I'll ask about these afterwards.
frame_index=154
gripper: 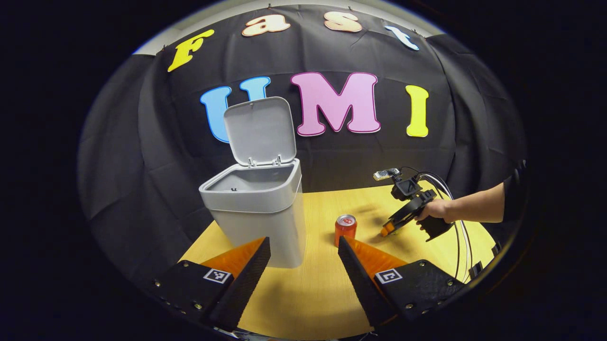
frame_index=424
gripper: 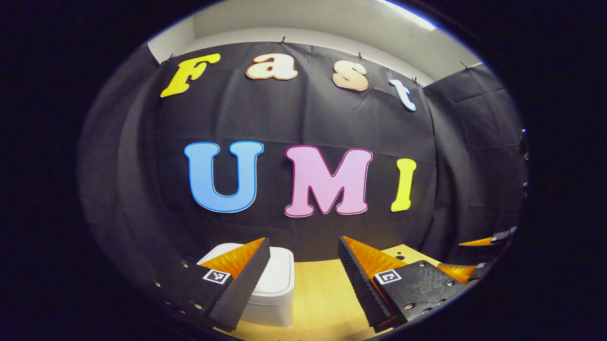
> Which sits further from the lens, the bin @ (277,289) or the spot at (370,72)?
the spot at (370,72)
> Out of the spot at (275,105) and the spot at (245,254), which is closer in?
the spot at (245,254)
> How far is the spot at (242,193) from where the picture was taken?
54 cm
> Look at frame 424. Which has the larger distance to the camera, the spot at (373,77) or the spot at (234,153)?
the spot at (373,77)
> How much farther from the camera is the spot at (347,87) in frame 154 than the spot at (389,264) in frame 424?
42 cm
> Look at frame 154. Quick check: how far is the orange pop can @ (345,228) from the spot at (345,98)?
54 cm
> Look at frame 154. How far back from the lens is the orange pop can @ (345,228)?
38 cm
